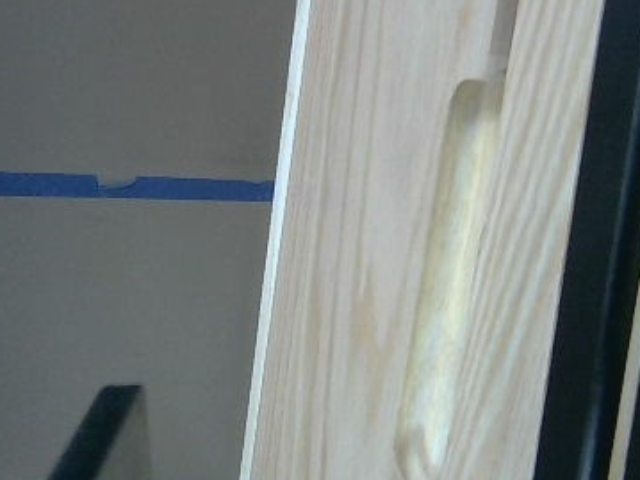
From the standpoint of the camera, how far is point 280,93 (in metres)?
0.37

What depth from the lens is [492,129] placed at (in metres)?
0.23

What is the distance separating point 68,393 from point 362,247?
158 millimetres

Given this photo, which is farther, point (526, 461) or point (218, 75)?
point (218, 75)

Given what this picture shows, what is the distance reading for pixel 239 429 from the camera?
0.40m

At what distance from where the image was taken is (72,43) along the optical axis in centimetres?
33.2

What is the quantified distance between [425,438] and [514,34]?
122 mm

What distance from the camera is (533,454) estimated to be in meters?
0.20

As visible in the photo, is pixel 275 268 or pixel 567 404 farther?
pixel 275 268

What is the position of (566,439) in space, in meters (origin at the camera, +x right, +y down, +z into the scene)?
(0.042, 0.034, 0.145)

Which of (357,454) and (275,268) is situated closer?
(357,454)

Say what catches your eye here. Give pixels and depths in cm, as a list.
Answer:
- handle (612,227): 13.4 cm

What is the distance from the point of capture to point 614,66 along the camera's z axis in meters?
0.14

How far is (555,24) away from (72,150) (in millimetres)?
214

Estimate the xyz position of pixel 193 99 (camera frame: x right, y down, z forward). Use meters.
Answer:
(-0.054, -0.060, 0.355)

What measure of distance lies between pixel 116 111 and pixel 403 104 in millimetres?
135

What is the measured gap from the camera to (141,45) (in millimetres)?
342

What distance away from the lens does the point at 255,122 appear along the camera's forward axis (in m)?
0.37
